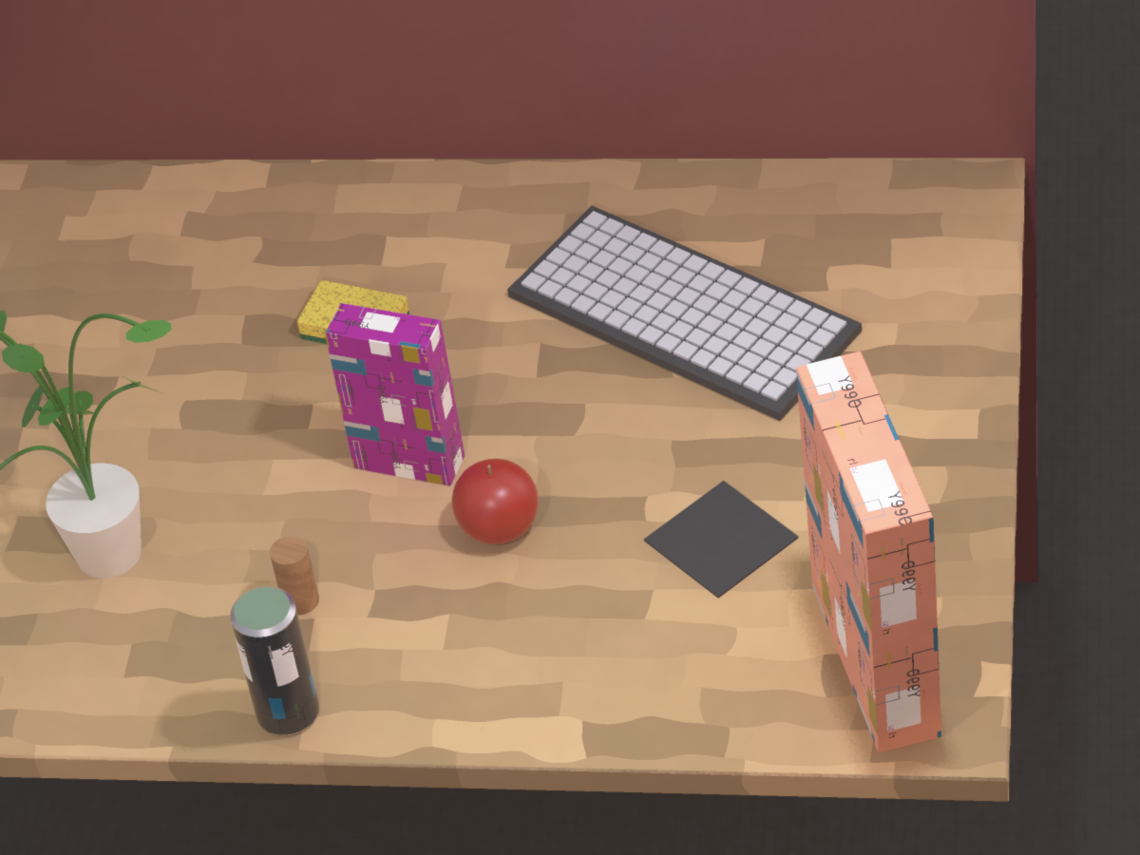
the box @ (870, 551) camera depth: 2.62 m.
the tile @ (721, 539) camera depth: 2.97 m.
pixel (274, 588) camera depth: 2.81 m.
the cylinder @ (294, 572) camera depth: 2.92 m.
